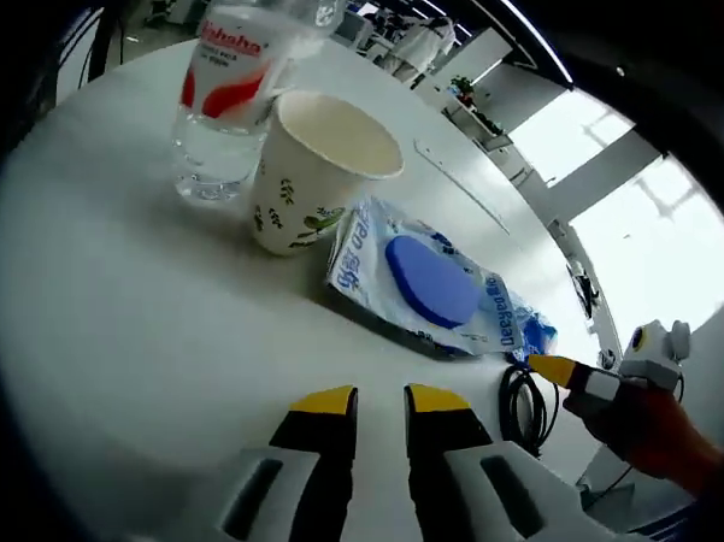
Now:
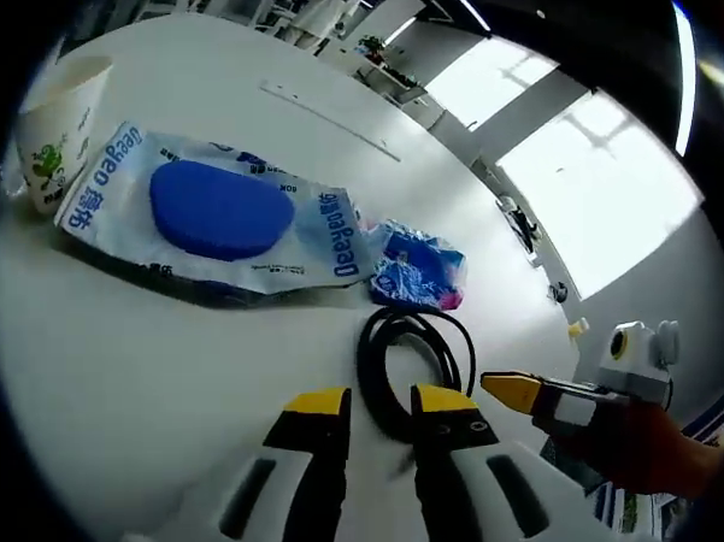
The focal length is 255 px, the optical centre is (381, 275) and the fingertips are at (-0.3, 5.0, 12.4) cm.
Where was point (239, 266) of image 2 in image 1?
[455, 334]
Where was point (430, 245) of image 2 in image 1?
[536, 319]
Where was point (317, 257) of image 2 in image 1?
[492, 330]
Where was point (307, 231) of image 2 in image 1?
[485, 310]
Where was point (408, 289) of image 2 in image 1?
[523, 353]
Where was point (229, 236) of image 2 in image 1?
[447, 309]
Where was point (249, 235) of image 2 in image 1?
[457, 309]
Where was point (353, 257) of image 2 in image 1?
[511, 332]
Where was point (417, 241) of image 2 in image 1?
[532, 317]
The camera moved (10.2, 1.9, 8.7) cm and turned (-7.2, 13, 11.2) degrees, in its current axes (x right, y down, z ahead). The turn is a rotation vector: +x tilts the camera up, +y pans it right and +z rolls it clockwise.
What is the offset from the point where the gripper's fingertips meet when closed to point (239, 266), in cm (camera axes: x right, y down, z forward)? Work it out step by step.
Same point in image 1: (455, 334)
Lens distortion: too large to triangulate
Depth by eye ≈ 13.0 cm
Right of the camera ≈ -8.2 cm
Down from the camera ≈ -0.5 cm
Offset = (right, down, depth) − fingertips = (-8.2, -0.5, 13.0) − (-0.3, 5.0, 12.4) = (-7.9, -5.5, 0.6) cm
Between the fingers? no
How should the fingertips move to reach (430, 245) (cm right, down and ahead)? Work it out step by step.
Same point in image 1: (536, 319)
Lens distortion: too large to triangulate
Depth by eye ≈ 27.5 cm
Right of the camera = (x − centre x) × depth ÷ focal length = (430 − 381) × 27.5 ÷ 255 = 5.3 cm
Down from the camera = (y − centre y) × depth ÷ focal length = (245 − 275) × 27.5 ÷ 255 = -3.2 cm
Offset = (right, down, depth) − fingertips = (5.3, -3.2, 27.5) − (-0.3, 5.0, 12.4) = (5.6, -8.2, 15.1) cm
Between the fingers? no
